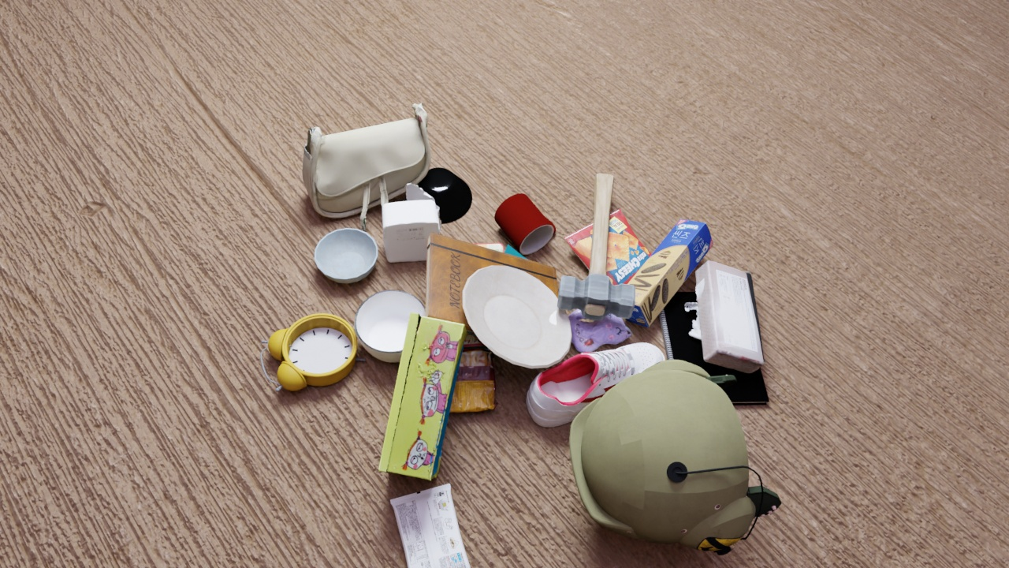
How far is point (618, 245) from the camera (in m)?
1.25
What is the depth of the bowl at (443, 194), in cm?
132.5
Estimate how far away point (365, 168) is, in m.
1.19
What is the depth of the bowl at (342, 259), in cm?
123.6
